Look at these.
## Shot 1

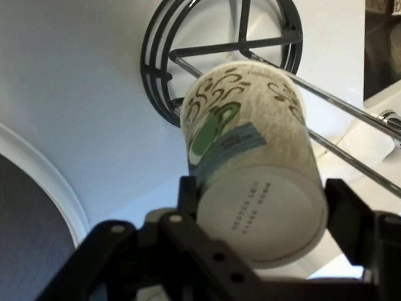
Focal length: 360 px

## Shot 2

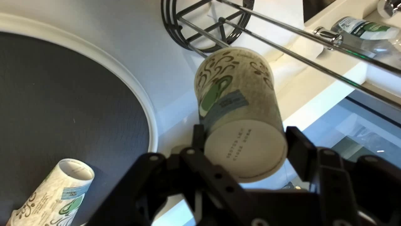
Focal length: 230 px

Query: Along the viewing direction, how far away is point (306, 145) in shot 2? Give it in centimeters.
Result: About 13.3cm
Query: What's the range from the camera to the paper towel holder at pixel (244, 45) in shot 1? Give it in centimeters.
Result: About 33.5cm
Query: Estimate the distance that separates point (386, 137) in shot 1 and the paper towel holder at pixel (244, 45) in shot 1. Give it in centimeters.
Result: About 28.0cm
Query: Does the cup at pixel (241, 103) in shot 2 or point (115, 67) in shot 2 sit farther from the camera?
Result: Point (115, 67) in shot 2
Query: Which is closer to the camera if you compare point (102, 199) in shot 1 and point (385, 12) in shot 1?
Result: Point (102, 199) in shot 1
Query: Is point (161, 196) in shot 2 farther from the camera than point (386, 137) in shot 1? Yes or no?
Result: No
